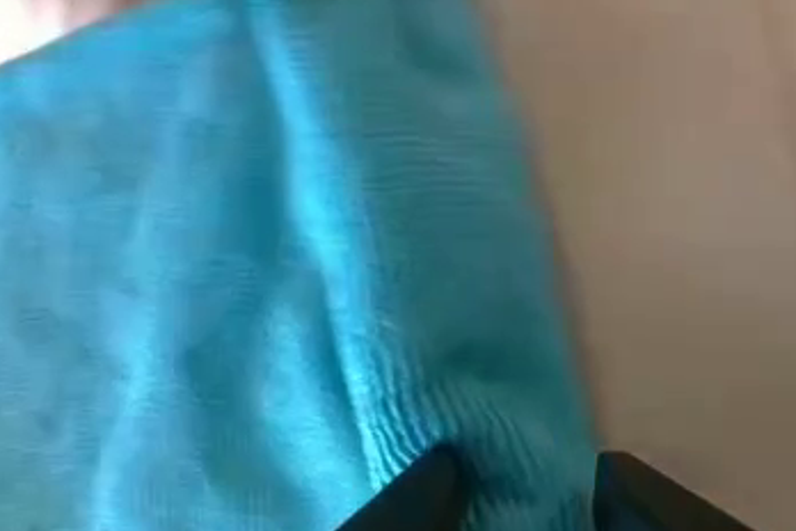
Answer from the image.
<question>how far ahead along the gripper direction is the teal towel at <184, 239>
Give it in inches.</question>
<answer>About 2.6 in.</answer>
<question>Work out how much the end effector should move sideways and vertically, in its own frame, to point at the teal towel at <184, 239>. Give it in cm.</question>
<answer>Left 7.4 cm, up 2.4 cm.</answer>
